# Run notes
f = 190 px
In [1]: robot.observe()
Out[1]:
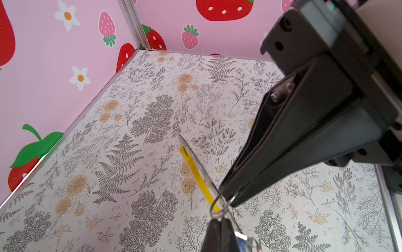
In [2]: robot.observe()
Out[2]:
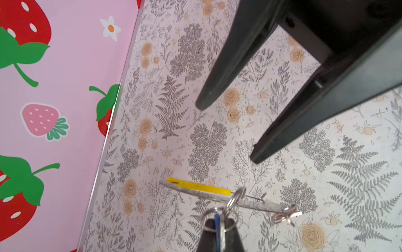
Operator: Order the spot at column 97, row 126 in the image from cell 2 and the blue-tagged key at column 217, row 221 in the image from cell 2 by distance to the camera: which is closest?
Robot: The blue-tagged key at column 217, row 221 in the image from cell 2, it seems.
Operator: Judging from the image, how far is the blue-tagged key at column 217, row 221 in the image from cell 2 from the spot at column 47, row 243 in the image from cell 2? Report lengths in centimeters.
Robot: They're about 61.1 cm apart.
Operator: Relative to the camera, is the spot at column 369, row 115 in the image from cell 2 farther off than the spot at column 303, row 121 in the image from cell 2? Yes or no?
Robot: Yes.
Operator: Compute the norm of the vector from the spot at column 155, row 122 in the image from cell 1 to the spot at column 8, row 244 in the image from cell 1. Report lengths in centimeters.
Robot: 33.4 cm or so.
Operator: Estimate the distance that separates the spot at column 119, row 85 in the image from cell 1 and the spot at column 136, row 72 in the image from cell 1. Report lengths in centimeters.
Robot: Around 6.7 cm.
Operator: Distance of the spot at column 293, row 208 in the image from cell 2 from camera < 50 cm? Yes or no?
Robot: Yes.
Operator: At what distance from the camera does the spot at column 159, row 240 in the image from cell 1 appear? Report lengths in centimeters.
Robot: It's roughly 35.6 cm from the lens.
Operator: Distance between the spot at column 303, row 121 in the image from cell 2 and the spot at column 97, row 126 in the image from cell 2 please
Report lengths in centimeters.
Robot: I'd say 60.4 cm.
